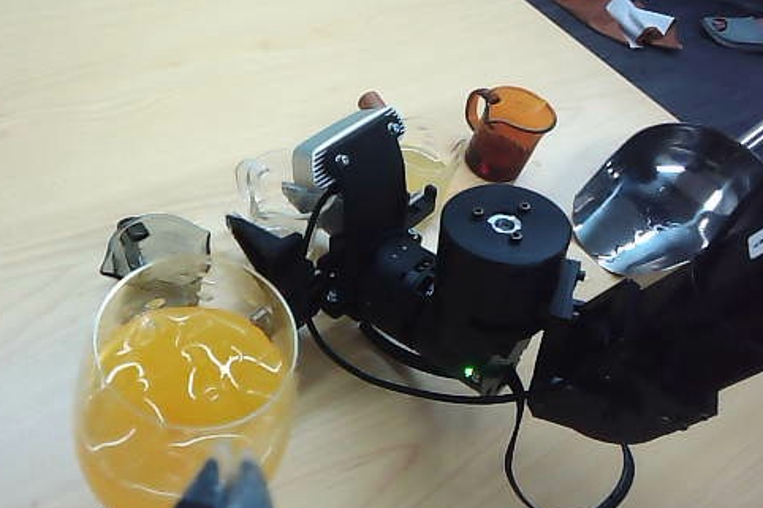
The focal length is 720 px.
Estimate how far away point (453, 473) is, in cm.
42.3
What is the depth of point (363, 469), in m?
0.416
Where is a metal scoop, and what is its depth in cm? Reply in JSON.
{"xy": [664, 197], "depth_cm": 60.4}
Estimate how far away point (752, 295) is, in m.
0.270
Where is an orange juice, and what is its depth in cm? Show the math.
Pixel: (189, 383)
Edges: (79, 455), (282, 356)
Span in pixels = √((282 - 79)² + (455 - 356)²) = 226 px
Physical span ≈ 7.7 cm
Depth = focal length · physical span / span in pixels = 720 · 7.7 / 226 = 24.5 cm
